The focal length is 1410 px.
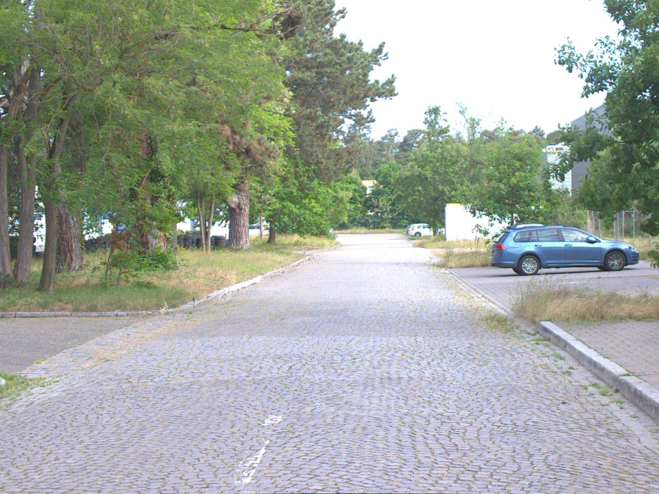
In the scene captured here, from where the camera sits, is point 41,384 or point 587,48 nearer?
point 41,384

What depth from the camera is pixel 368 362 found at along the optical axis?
15621 millimetres

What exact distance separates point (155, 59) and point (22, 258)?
6.27 m

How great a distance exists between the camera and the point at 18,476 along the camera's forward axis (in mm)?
8952

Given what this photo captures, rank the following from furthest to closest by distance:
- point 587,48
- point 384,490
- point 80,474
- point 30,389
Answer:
point 587,48 → point 30,389 → point 80,474 → point 384,490

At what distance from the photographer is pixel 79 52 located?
77.7 feet

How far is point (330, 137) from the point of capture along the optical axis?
57.1 meters

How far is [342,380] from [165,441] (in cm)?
392

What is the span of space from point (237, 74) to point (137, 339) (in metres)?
6.25

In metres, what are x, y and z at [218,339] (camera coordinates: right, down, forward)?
(-1.51, 1.25, 19.22)

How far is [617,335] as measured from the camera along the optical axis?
18.0 meters

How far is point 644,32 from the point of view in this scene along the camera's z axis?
21291 millimetres

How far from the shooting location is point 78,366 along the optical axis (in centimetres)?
1685

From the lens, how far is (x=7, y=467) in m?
9.31

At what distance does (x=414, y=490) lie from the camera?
803cm

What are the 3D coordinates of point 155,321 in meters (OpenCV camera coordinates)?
(-3.02, 1.29, 24.48)

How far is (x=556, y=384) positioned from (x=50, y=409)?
4.92m

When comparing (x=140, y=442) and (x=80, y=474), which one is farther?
(x=140, y=442)

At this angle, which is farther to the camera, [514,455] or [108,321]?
[108,321]

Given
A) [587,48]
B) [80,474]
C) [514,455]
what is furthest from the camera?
[587,48]

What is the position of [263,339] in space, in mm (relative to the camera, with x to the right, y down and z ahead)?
(-879, 1231, 18888)

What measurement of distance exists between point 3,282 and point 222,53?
713cm

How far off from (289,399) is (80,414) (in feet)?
5.92
